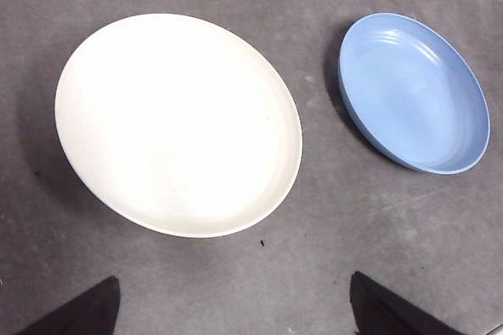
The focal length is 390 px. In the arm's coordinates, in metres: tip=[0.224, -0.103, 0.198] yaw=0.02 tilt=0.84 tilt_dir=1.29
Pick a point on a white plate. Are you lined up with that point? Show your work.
White plate: at (177, 124)
Going straight down, the gripper lands at: (163, 334)
Error right in the picture ≈ -0.002 m
Error up in the picture ≈ 0.172 m
Picture right, in the arm's axes = (cos(yaw), sin(yaw)) = (cos(0.02), sin(0.02)) = (1.000, 0.020)
Picture up, in the arm's axes = (-sin(yaw), cos(yaw)) = (-0.020, 1.000)
Move = error right * picture right + error up * picture up = -0.002 * (1.000, 0.020) + 0.172 * (-0.020, 1.000) = (-0.005, 0.172) m
New position = tip + move = (0.224, -0.103) + (-0.005, 0.172) = (0.219, 0.069) m
Length of the move = sqrt((-0.005)^2 + 0.172^2) = 0.172 m
Lined up (within 0.02 m)? 0.172 >= 0.02, so no
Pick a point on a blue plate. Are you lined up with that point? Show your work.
Blue plate: at (413, 91)
Going straight down, the gripper lands at: (163, 334)
Error right in the picture ≈ 0.273 m
Error up in the picture ≈ 0.273 m
Picture right, in the arm's axes = (cos(yaw), sin(yaw)) = (cos(0.02), sin(0.02)) = (1.000, 0.020)
Picture up, in the arm's axes = (-sin(yaw), cos(yaw)) = (-0.020, 1.000)
Move = error right * picture right + error up * picture up = 0.273 * (1.000, 0.020) + 0.273 * (-0.020, 1.000) = (0.268, 0.278) m
New position = tip + move = (0.224, -0.103) + (0.268, 0.278) = (0.492, 0.175) m
Length of the move = sqrt(0.268^2 + 0.278^2) = 0.386 m
Lined up (within 0.02 m)? 0.386 >= 0.02, so no
